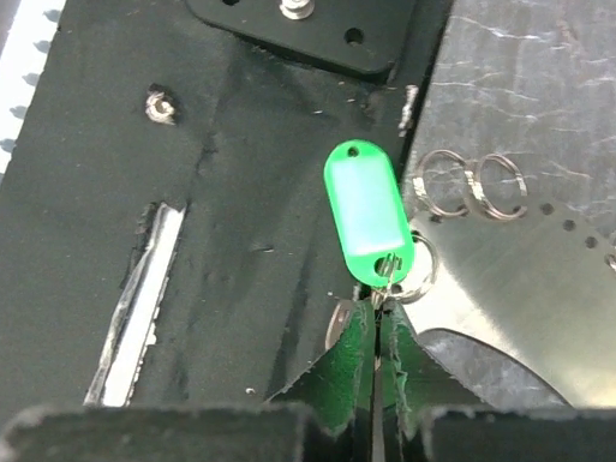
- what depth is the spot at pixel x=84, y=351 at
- 16.6 centimeters
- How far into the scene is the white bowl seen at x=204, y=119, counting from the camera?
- white bowl not visible
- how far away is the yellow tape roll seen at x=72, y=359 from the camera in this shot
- not found
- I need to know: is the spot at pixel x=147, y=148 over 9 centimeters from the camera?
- yep
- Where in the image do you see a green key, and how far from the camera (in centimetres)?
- x=365, y=210, 14.3 centimeters
